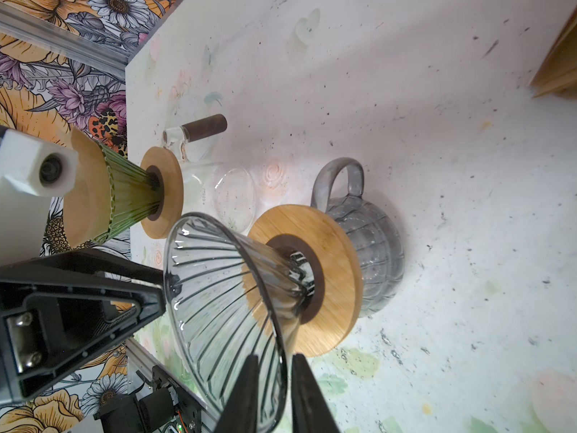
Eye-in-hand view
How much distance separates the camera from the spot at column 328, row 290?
Roughly 5.9 inches

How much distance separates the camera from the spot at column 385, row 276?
Roughly 7.8 inches

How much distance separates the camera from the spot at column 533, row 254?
Roughly 7.0 inches

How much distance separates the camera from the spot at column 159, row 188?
Roughly 10.2 inches

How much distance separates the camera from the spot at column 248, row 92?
Roughly 13.9 inches

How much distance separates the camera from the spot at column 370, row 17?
Roughly 9.8 inches

